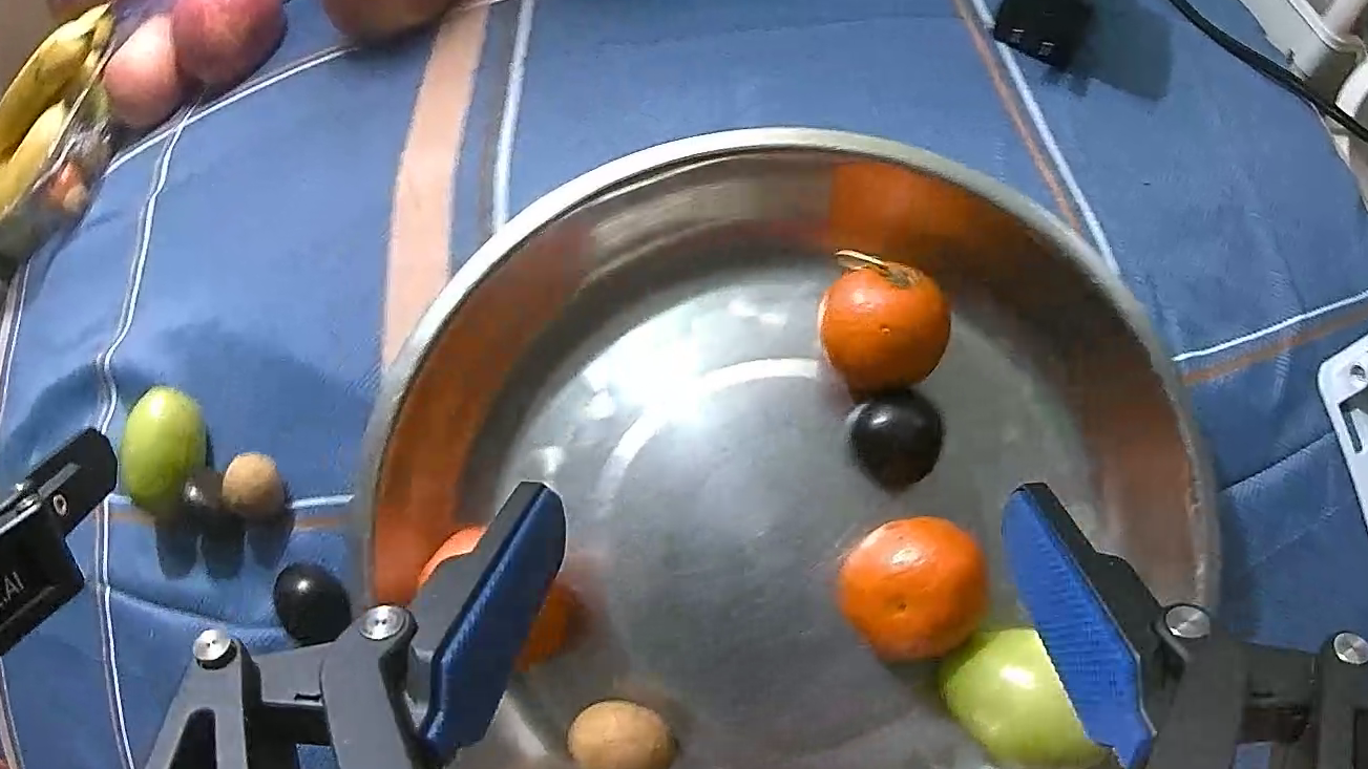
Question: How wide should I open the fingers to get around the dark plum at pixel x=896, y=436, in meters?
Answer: ~0.026 m

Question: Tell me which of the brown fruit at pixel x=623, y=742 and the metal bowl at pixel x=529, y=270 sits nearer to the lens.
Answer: The brown fruit

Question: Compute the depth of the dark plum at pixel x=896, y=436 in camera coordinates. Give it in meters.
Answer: ~0.166 m

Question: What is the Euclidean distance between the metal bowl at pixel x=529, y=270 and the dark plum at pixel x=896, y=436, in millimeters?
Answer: ~114 mm

